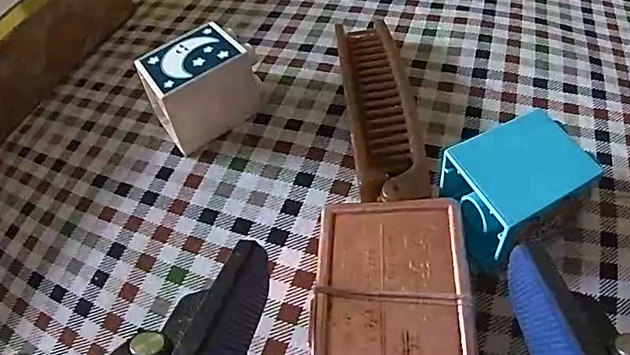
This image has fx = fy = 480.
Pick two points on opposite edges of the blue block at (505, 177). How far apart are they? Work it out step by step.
Physical size: about 4.1 cm
Endpoints: (462, 217), (562, 128)
Size in the image = sqrt((562 - 462)^2 + (217 - 128)^2) = 134 px
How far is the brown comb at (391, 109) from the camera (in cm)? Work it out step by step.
Physical size: about 2.5 cm
Endpoints: (348, 116), (417, 105)
Size in the image = sqrt((417 - 348)^2 + (116 - 105)^2) = 70 px
Distance = focal length * physical size / size in the image = 480 * 2.5 / 70 = 17.1 cm
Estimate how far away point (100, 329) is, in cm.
12.3
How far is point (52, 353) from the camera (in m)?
0.114
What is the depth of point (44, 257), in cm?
13.9
